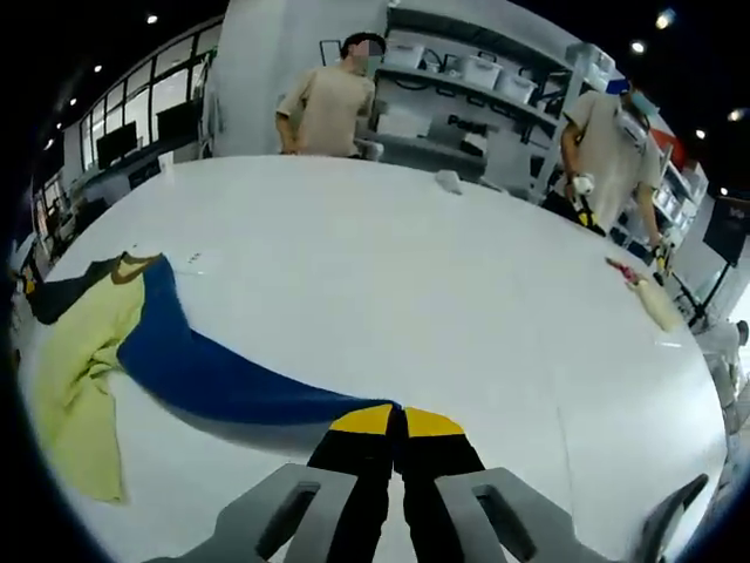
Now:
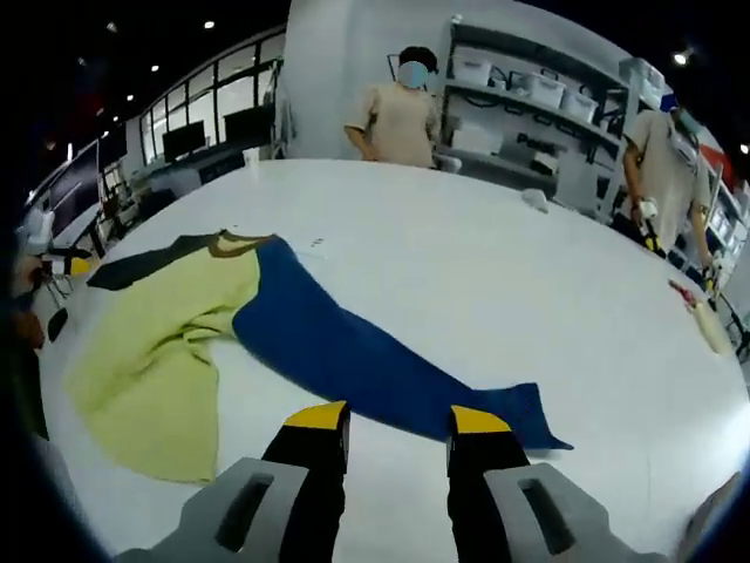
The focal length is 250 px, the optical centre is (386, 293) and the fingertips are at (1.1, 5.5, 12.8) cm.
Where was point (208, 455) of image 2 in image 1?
[116, 478]
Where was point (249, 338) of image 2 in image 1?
[129, 369]
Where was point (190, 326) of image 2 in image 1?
[92, 361]
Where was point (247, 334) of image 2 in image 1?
[127, 366]
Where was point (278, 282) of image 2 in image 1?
[156, 307]
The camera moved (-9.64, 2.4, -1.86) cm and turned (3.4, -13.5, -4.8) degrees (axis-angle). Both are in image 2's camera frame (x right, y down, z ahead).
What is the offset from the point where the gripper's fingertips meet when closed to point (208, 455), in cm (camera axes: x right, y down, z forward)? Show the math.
In image 1: (116, 478)
Lens distortion: too large to triangulate
Depth by eye ≈ 12.9 cm
Right of the camera ≈ -14.3 cm
Down from the camera ≈ 12.9 cm
Offset = (right, down, depth) - fingertips = (-14.3, 12.9, 12.9) - (1.1, 5.5, 12.8) = (-15.4, 7.4, 0.1) cm
Is that point where the fingertips would close? no
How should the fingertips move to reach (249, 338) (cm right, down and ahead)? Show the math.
In image 1: (129, 369)
Lens distortion: too large to triangulate
Depth by eye ≈ 20.9 cm
Right of the camera ≈ -13.1 cm
Down from the camera ≈ 4.3 cm
Offset = (right, down, depth) - fingertips = (-13.1, 4.3, 20.9) - (1.1, 5.5, 12.8) = (-14.2, -1.2, 8.1) cm
Is that point where the fingertips would close? no
